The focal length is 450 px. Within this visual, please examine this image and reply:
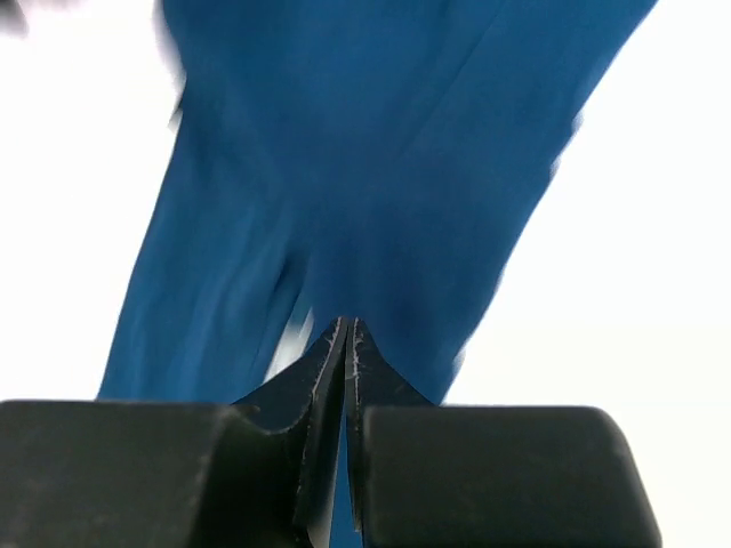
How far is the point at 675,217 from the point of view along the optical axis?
21.4 centimetres

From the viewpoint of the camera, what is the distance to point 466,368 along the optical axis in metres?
0.240

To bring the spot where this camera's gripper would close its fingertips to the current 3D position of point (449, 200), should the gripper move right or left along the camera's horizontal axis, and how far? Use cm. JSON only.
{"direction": "right", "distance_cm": 4.9}

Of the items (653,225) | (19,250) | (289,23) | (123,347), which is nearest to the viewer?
(653,225)

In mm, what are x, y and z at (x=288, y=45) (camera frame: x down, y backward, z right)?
(-127, -238, -42)

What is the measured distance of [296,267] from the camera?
0.788ft

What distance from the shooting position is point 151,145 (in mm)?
273

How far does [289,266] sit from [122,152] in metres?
0.138

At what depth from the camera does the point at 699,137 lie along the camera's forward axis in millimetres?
210

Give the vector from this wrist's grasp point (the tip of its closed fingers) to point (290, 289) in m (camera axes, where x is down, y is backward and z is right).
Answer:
(-0.012, -0.093, -0.034)

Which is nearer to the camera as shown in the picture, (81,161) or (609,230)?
(609,230)

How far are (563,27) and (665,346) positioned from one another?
163 mm

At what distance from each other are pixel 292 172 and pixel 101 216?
0.460 ft

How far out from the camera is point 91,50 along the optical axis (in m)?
0.277

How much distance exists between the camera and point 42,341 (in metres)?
0.300

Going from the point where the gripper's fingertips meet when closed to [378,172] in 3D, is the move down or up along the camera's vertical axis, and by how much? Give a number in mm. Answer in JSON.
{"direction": "up", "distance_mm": 72}

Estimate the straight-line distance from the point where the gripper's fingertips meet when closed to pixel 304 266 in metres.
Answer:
0.097

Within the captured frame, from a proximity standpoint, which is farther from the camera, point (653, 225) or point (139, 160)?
point (139, 160)

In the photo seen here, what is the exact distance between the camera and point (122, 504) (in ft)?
0.095

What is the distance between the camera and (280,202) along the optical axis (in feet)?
0.781

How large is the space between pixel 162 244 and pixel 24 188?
0.400 ft

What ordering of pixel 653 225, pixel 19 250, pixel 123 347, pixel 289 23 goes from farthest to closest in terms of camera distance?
pixel 19 250 > pixel 123 347 > pixel 289 23 > pixel 653 225

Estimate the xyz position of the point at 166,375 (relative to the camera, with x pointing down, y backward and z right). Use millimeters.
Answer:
(55, -260, -117)

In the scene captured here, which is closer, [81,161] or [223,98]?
[223,98]

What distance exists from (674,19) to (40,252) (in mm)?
388

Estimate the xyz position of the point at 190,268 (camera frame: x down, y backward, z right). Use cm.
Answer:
(-0.7, -25.5, -10.0)
